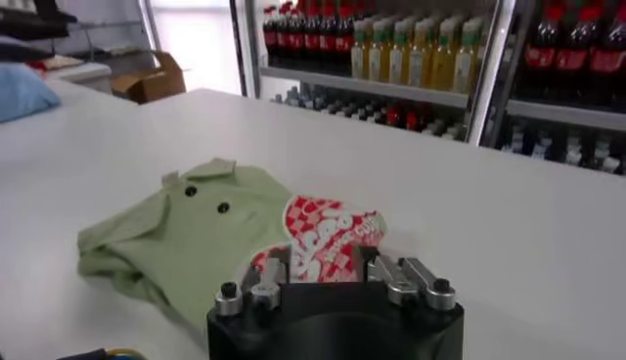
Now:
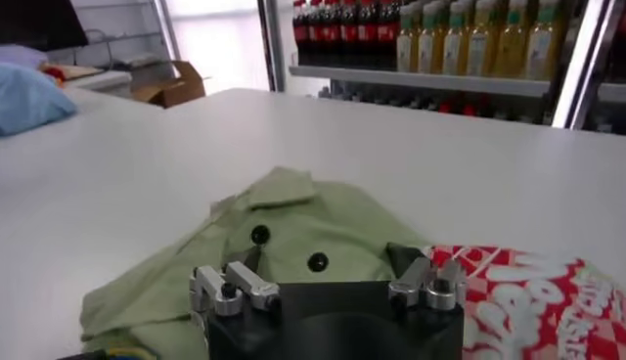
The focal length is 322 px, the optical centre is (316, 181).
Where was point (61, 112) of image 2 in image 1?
[46, 104]
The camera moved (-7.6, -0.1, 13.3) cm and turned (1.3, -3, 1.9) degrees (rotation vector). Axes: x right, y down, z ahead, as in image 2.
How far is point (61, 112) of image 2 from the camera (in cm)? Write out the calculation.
Match in image 1: (46, 104)
Lens distortion: small
Corrected for the turn = (46, 104) rotated by (-1.3, 3, -1.9) degrees = (73, 123)
Disparity in x = 73 - 61 = 12 px
Pixels from centre = 73 - 316 = -243 px
Depth = (focal length * move right - pixels from centre * move ahead) / disparity = (322 * (-7.6) - (-243) * 13.3) / 12 = (-2447.2 - (-3231.9)) / 12 = 784.7 / 12 = 65.4 cm
